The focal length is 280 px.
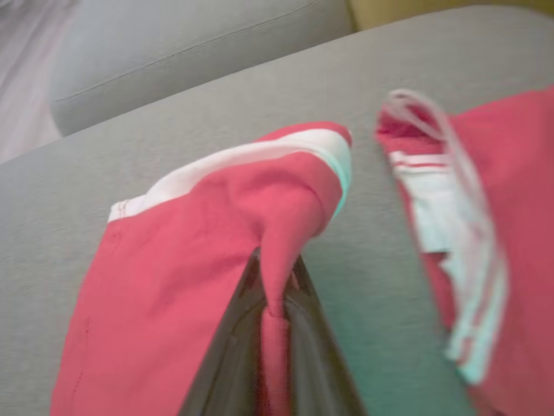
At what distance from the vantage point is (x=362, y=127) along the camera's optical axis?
21.8 cm

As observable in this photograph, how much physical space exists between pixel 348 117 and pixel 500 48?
0.446 feet

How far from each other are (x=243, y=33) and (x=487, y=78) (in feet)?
1.154

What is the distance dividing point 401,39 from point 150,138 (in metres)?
0.253

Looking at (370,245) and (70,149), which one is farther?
(70,149)

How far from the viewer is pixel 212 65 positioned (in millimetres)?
465

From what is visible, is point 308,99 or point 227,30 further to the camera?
point 227,30

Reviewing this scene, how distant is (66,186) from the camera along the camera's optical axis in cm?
28.4

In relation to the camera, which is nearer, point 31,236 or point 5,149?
point 31,236

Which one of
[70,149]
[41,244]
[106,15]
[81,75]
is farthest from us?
[106,15]

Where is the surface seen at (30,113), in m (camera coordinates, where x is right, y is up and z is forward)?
(-1.176, 0.453, 1.334)

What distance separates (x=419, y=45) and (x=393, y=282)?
0.711ft

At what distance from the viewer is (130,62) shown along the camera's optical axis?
482 mm

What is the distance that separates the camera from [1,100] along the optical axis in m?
1.562

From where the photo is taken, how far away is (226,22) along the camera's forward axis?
1.483ft

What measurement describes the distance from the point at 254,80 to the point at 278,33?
0.679 ft

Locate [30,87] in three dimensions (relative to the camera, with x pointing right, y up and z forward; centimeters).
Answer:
(-132.0, 64.7, 149.7)

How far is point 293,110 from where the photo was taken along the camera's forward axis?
0.249m

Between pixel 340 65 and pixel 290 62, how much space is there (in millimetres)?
53

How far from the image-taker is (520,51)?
0.746 feet

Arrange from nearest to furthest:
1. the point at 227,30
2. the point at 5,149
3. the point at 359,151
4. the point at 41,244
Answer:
the point at 359,151 → the point at 41,244 → the point at 227,30 → the point at 5,149

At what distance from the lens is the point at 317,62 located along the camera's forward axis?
282 millimetres

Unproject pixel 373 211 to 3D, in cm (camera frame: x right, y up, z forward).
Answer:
(6.1, -0.3, 18.0)
